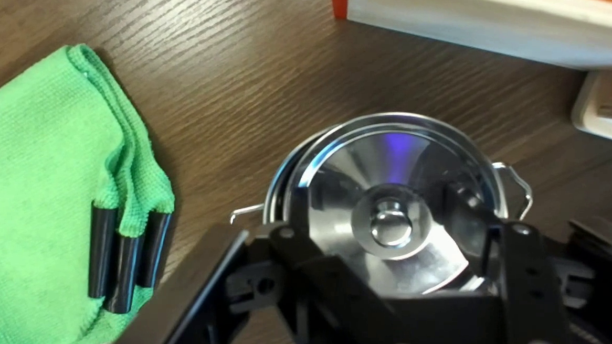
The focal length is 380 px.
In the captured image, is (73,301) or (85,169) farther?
(73,301)

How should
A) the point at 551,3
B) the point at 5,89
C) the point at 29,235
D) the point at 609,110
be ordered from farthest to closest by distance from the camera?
1. the point at 29,235
2. the point at 5,89
3. the point at 609,110
4. the point at 551,3

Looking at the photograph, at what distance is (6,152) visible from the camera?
0.21 meters

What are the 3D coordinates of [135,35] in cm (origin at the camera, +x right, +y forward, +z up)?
(-8.9, 20.4, 7.2)

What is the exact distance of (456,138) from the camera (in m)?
0.17

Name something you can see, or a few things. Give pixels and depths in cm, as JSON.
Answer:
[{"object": "lid", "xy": [383, 173], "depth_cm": 17.7}]

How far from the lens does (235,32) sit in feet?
0.65

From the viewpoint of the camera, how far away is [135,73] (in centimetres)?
20.9

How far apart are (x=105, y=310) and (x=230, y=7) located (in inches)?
7.13

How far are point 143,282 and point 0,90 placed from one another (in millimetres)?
127

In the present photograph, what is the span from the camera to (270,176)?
0.21 metres

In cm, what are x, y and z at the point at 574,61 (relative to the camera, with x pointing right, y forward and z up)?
(11.8, 16.5, 4.8)

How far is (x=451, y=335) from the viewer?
79 mm

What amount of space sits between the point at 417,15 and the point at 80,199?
0.20 m

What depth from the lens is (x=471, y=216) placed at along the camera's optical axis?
0.462 ft

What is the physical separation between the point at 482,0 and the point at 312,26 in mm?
103

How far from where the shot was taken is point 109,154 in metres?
0.21

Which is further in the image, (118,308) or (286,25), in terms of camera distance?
(118,308)
